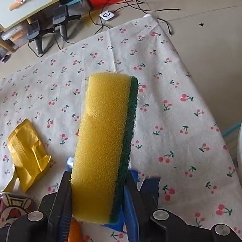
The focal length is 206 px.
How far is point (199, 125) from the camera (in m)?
0.232
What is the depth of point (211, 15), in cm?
71.4
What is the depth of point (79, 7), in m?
1.046
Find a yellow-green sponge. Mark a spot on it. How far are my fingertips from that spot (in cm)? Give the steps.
Where the fingertips would meet: at (99, 181), depth ≈ 12.9 cm
Yellow-green sponge: at (105, 143), depth ≈ 10.3 cm
Ahead = object depth - fingertip depth = 10.3 - 12.9 = -2.6 cm
Right of the fingertips ≈ 0.3 cm
Down from the fingertips ≈ -2.7 cm
Distance = √(ahead² + right² + down²) = √((-2.6)² + 0.3² + (-2.7)²) = 3.8 cm
